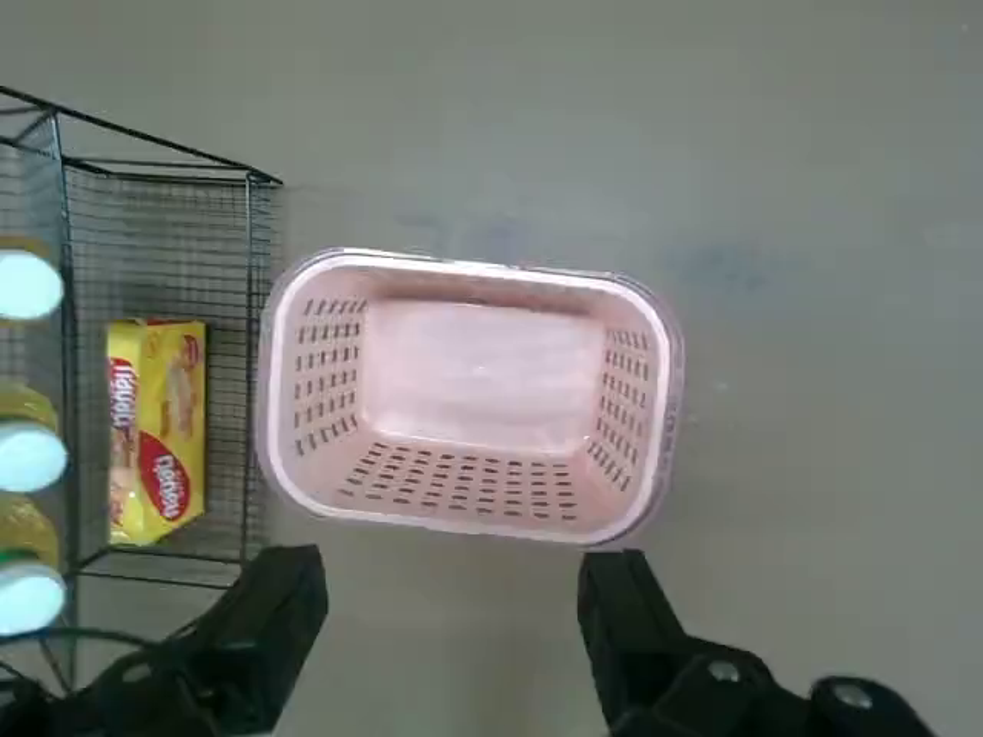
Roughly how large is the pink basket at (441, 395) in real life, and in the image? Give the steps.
True span ≈ 29.8 cm
Opposite edges: (259, 376), (676, 418)
Apparent span = sqrt((676 - 259)^2 + (418 - 376)^2) = 419 px
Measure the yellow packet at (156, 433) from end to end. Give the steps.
True span ≈ 20.0 cm
Opposite edges: (156, 321), (156, 539)
Apparent span = 539 - 321 = 218 px
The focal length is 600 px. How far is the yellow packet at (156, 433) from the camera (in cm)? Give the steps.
Depth = focal length * true span / apparent span = 600 * 20.0 / 218 = 55.0 cm
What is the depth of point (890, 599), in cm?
60.5
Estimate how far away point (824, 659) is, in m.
0.615
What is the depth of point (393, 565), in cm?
62.0
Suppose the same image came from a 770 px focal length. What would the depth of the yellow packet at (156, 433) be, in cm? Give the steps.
Depth = focal length * true span / apparent span = 770 * 20.0 / 218 = 70.6 cm
